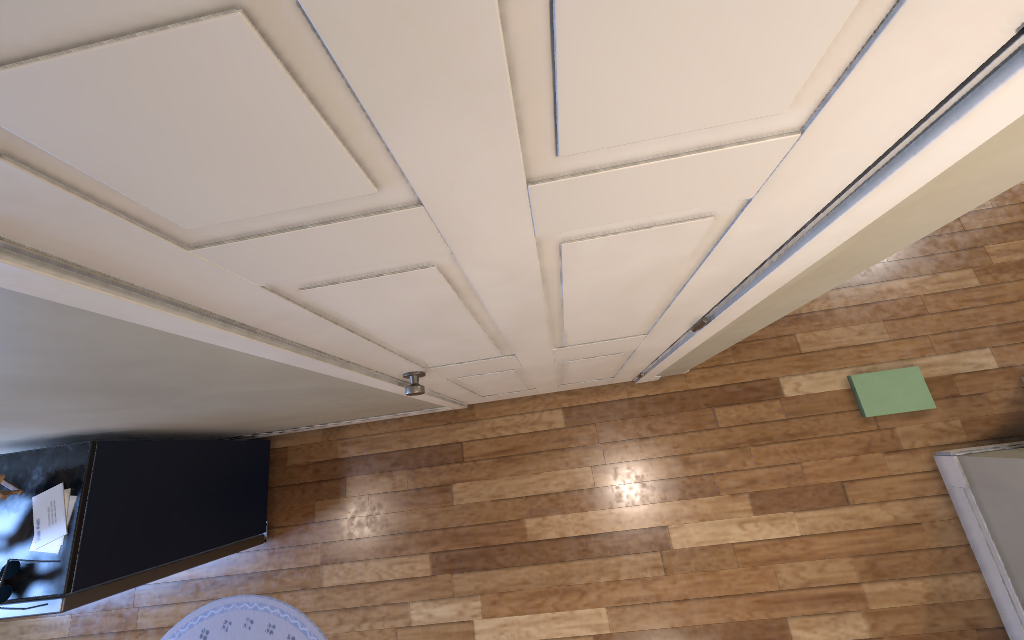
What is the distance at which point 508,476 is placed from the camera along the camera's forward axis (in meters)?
1.91

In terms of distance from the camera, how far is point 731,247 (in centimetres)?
56.9

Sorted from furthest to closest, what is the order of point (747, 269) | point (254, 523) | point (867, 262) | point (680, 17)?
point (254, 523)
point (867, 262)
point (747, 269)
point (680, 17)

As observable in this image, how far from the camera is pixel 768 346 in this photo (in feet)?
6.31

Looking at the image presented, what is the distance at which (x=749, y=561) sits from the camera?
169.1 centimetres

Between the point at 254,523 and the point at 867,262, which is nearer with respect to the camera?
the point at 867,262

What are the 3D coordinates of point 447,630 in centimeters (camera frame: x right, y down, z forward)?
(-28.2, 136.0, 176.4)

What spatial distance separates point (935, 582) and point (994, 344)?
1067 mm

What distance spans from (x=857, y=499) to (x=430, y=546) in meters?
1.87

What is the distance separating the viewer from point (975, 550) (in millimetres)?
1592

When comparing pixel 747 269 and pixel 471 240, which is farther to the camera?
pixel 747 269

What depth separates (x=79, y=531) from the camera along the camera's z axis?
123.4 centimetres

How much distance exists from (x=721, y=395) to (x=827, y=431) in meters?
0.45

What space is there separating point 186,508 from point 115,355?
1299mm

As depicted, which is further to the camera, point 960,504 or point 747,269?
point 960,504

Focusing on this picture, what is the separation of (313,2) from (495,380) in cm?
126.9

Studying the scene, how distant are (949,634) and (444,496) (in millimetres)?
2065

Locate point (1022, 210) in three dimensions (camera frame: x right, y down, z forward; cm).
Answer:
(246.8, -52.9, 194.7)

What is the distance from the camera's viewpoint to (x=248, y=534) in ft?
6.09

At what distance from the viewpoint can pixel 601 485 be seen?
1847mm

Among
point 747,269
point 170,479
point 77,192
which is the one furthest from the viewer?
point 170,479

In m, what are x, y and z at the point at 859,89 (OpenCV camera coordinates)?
(0.268, -0.178, 0.311)

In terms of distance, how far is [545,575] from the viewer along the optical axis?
5.821 feet
